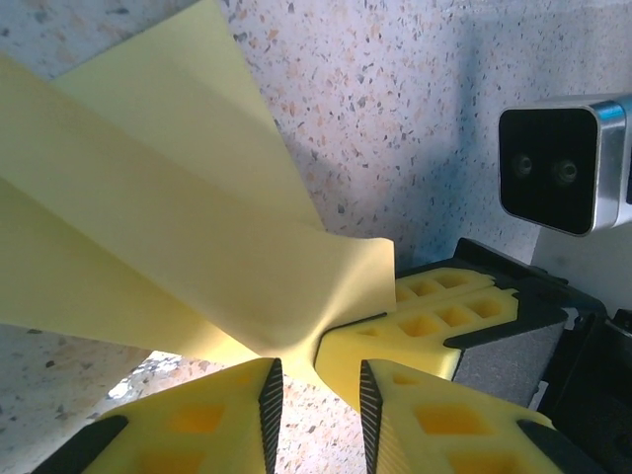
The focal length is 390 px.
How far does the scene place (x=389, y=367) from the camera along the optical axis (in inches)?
3.25

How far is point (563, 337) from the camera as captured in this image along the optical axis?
0.123 m

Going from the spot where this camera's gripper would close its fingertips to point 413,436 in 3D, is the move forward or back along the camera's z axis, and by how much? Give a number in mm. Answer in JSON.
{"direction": "back", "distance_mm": 34}

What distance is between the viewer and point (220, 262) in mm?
96

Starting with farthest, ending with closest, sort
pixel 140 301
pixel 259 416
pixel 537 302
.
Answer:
pixel 537 302 → pixel 140 301 → pixel 259 416

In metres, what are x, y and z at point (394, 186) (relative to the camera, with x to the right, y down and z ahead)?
(0.030, -0.020, 0.149)

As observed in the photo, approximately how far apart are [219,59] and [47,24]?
0.106 ft

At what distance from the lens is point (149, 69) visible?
0.075 meters

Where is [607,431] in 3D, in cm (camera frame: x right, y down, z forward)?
(8.7, 5.8, 11.4)

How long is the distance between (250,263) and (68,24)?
61 millimetres

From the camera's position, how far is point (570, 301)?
12.0 centimetres

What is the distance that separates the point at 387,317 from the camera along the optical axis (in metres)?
0.119

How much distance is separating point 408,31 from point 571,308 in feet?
0.342

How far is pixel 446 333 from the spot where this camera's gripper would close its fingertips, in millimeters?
40

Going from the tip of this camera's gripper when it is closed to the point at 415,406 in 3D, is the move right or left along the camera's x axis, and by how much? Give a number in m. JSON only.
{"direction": "right", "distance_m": 0.017}

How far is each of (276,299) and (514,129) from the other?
106 mm

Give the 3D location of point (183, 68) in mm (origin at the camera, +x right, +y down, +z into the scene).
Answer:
(-28, -35, 80)

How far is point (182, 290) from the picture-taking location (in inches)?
3.61

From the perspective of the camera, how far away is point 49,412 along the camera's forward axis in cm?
7.9

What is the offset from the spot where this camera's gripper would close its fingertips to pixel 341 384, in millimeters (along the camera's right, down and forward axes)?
(6, 9, 20)

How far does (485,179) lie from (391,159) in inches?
3.83

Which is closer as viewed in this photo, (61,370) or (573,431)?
(61,370)

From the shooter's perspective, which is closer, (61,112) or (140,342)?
(61,112)

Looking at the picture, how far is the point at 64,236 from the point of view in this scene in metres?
0.072

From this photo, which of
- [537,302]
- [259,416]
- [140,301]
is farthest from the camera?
[537,302]

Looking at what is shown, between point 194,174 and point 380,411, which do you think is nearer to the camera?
point 380,411

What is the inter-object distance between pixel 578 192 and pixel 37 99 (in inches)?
5.65
